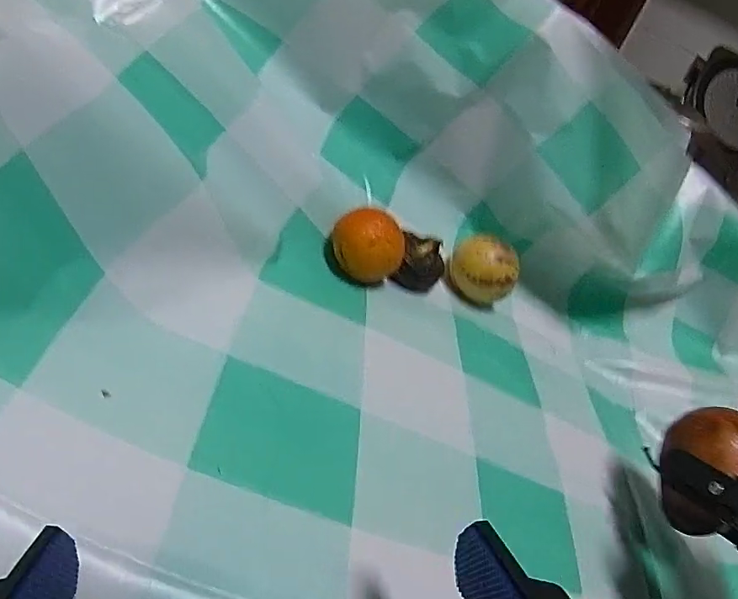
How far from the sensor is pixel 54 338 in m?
0.146

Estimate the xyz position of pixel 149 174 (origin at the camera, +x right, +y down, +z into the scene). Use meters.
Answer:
(-0.080, -0.050, 0.179)

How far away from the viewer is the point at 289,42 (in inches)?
11.57

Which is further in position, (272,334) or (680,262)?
(680,262)

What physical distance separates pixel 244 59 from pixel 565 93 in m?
0.201

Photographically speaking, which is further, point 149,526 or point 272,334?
point 272,334

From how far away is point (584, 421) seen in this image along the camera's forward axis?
29.5cm

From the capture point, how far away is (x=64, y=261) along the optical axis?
15.2 centimetres

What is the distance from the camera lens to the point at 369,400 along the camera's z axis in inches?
8.27

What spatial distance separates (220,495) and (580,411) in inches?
9.51

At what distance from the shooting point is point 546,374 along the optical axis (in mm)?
316

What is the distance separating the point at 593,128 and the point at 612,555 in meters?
0.255

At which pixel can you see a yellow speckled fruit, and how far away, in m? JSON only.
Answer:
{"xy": [483, 269], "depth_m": 0.317}

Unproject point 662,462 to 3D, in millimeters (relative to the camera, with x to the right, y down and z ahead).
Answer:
(152, 72, 221)

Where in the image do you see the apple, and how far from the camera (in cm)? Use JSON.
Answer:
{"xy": [710, 458], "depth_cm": 20.6}

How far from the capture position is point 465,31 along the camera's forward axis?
29.8cm

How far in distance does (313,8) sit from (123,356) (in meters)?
0.241

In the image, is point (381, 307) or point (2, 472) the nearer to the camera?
point (2, 472)

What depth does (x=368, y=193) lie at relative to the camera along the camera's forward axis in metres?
0.326

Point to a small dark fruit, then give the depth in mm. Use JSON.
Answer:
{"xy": [420, 265], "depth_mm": 295}
